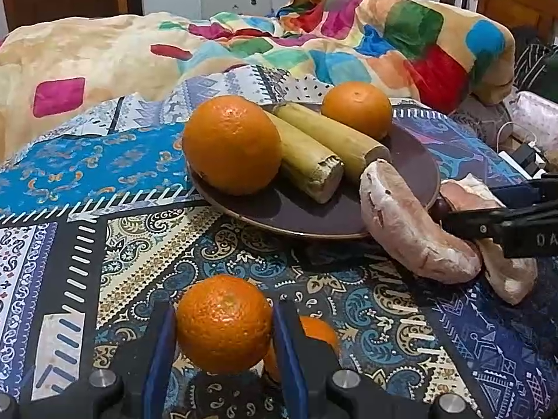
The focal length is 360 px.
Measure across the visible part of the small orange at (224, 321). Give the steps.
True span ≈ 3.5 cm
Opposite edges: (224, 274), (224, 372)
Span in pixels = 372 - 274 = 98 px
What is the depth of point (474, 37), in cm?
52.5
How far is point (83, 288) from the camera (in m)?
0.197
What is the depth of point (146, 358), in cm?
8.4
